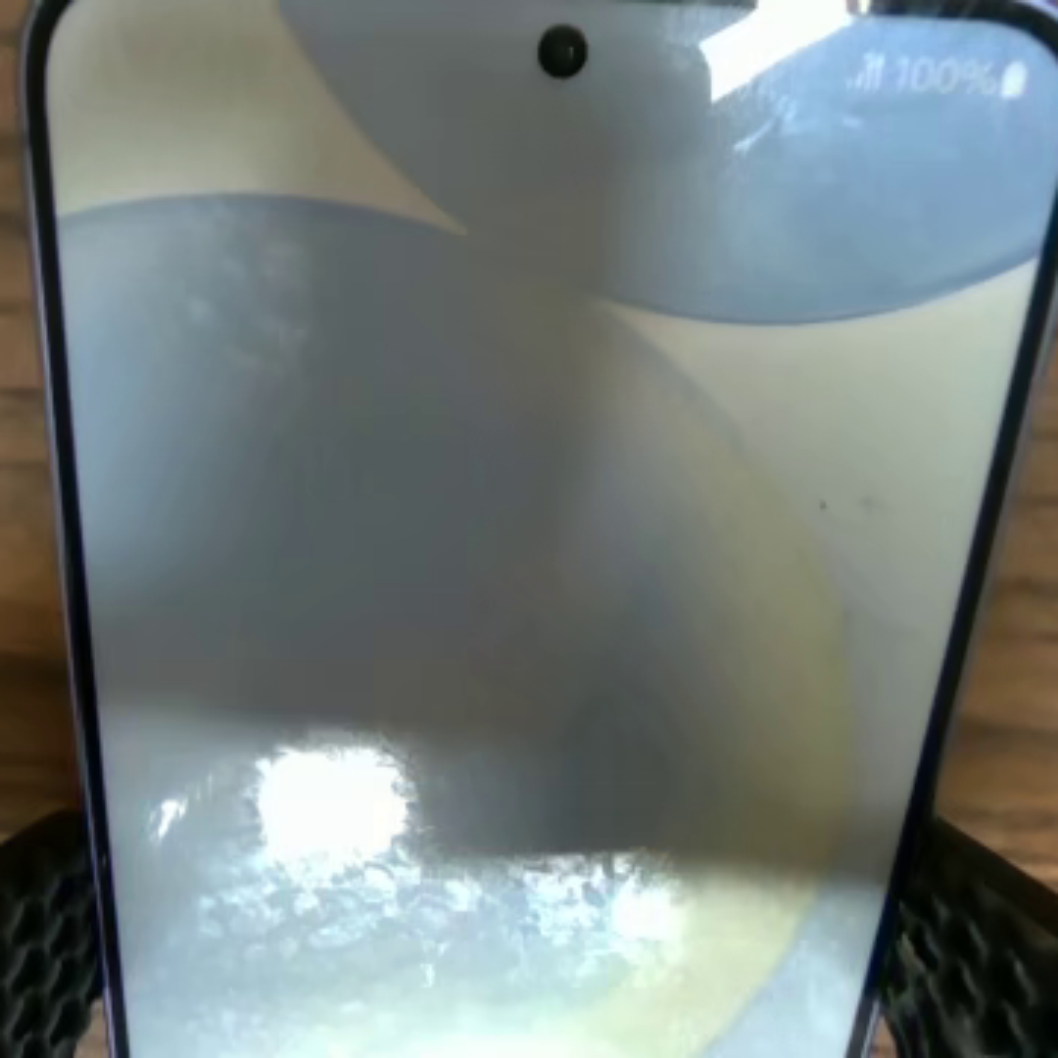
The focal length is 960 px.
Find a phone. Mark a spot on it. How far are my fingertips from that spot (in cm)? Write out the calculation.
Where the fingertips would meet: at (460, 869), depth ≈ 9.5 cm
Phone: at (548, 289), depth ≈ 7.0 cm
Ahead = object depth - fingertip depth = 7.0 - 9.5 = -2.5 cm
Right of the fingertips ≈ 0.7 cm
Down from the fingertips ≈ -5.1 cm
Distance = √(ahead² + right² + down²) = √((-2.5)² + 0.7² + (-5.1)²) = 5.7 cm
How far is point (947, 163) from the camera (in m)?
0.07
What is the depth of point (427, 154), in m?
0.07
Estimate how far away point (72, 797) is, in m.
0.10
